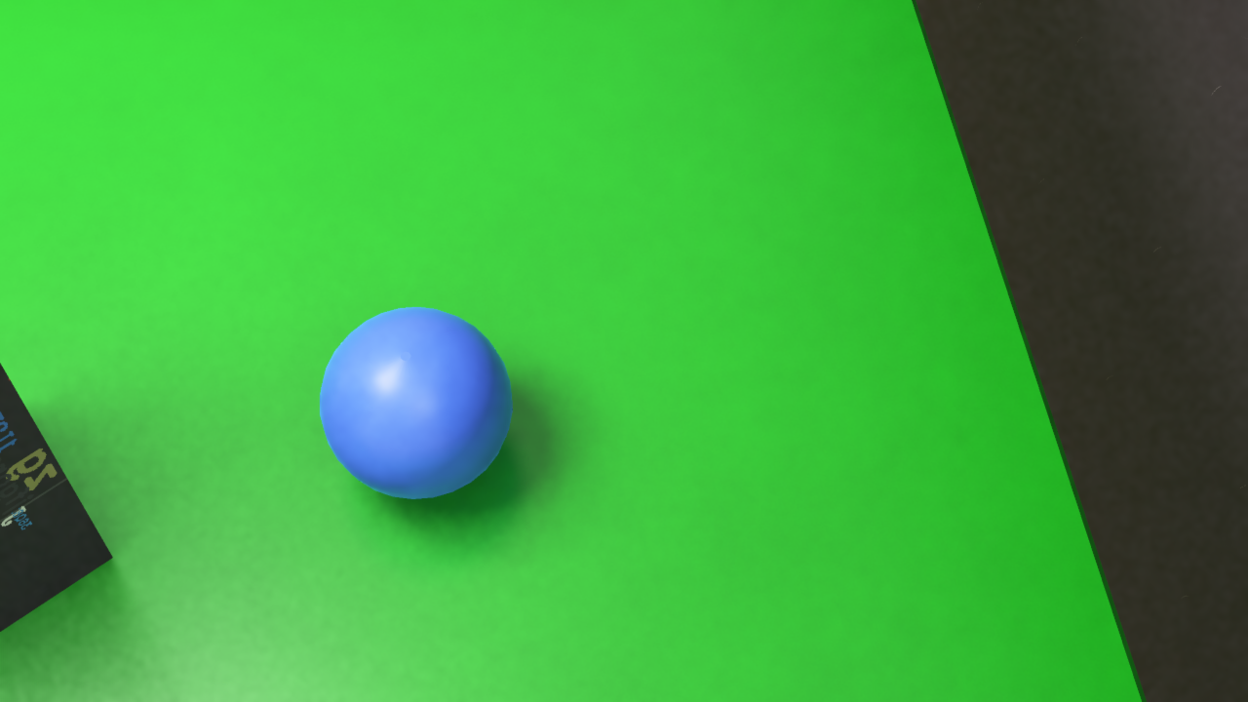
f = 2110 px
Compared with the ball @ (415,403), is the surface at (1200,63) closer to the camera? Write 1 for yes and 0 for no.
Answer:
0
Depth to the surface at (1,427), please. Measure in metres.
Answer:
0.547
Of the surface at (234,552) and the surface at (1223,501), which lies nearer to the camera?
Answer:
surface at (234,552)
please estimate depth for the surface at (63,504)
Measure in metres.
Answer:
0.593
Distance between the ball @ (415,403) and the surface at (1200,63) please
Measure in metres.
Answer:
0.344
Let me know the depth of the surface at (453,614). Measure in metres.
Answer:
0.621
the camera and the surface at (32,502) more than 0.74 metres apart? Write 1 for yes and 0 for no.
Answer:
0
